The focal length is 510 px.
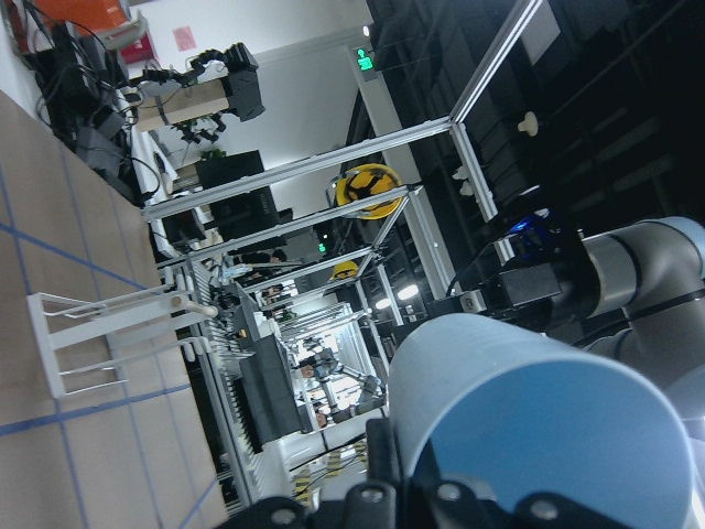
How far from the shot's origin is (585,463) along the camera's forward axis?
0.17 metres

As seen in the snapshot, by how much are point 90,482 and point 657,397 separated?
680 mm

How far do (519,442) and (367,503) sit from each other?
4.17 inches

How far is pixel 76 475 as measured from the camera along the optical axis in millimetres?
602

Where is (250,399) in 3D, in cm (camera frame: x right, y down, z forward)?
(-41.7, 52.9, 203.2)

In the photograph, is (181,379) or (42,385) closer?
(42,385)

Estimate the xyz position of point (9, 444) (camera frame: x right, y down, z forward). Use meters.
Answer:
(-0.338, 0.174, 0.496)

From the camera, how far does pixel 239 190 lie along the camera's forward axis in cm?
142.6

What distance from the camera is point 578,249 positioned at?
1.516 ft

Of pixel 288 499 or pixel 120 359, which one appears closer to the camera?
pixel 288 499

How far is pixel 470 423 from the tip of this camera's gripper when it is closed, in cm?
5.2

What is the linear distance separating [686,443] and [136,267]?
119.8 cm

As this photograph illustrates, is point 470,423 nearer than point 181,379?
Yes

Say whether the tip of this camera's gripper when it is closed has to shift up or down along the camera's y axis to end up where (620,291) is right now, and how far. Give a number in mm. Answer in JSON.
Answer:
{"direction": "up", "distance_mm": 35}

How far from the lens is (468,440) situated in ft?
0.66

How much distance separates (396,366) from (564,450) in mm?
67

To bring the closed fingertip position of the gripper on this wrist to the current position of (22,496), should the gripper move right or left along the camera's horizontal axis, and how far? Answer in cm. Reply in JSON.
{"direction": "left", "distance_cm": 33.3}

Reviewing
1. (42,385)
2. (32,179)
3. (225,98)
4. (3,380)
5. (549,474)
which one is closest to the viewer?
(549,474)

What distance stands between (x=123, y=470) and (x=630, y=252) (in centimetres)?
71.7

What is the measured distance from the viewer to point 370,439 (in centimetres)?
14.3

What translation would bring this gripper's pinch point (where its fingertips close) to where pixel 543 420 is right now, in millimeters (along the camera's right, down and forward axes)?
(57, -1, 28)

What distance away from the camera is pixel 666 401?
0.14m

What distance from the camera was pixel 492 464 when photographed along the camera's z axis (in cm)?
19.8

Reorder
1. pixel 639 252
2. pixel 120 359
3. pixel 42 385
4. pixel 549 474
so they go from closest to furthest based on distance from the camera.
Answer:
pixel 549 474 < pixel 639 252 < pixel 42 385 < pixel 120 359

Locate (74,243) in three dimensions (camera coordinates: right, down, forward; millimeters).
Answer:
(-464, -39, 843)

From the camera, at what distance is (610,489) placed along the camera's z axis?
163 millimetres
